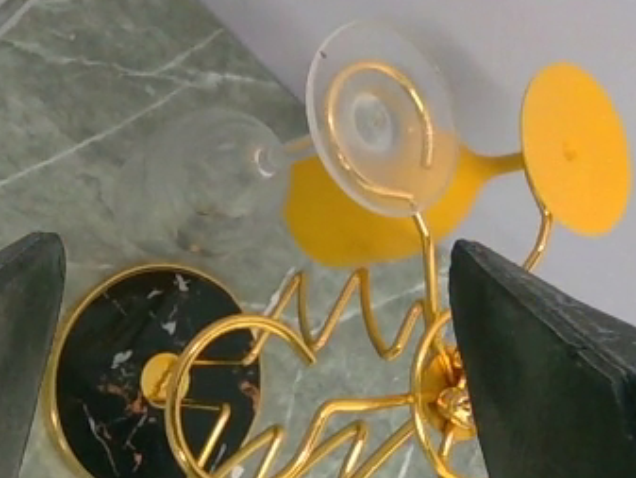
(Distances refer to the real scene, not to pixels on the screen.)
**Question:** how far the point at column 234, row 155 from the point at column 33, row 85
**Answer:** Straight line: 23.2 centimeters.

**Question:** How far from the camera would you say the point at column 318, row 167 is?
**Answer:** It's roughly 39.5 centimeters from the lens.

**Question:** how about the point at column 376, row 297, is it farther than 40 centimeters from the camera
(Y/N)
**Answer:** Y

